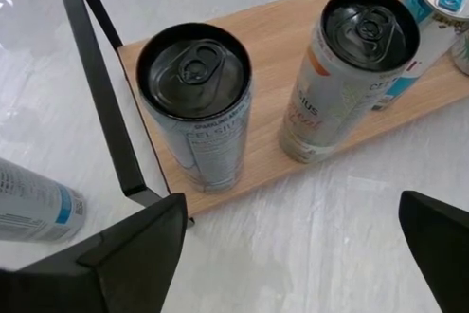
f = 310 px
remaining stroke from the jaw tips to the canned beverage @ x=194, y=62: 59 mm
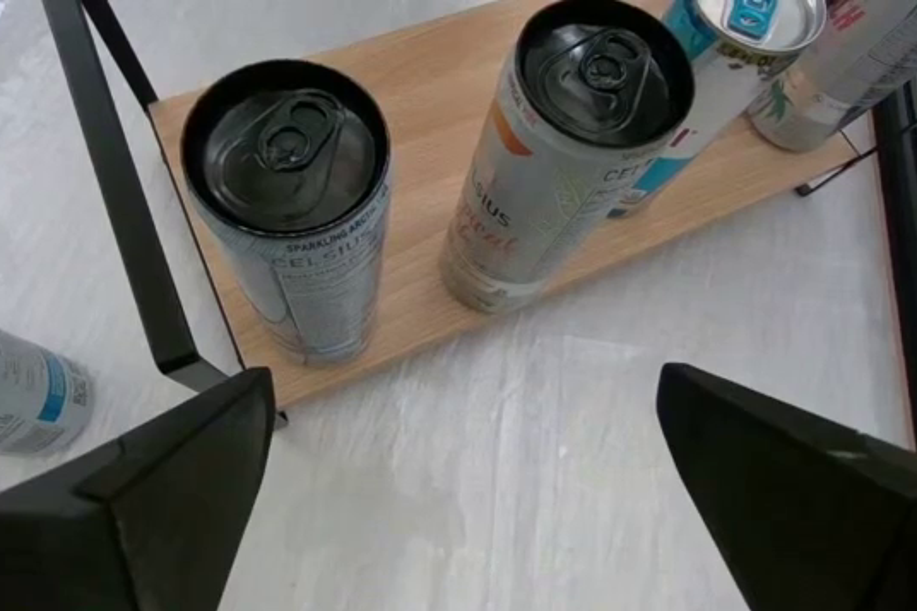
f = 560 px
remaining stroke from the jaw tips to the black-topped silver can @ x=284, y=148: 58 mm
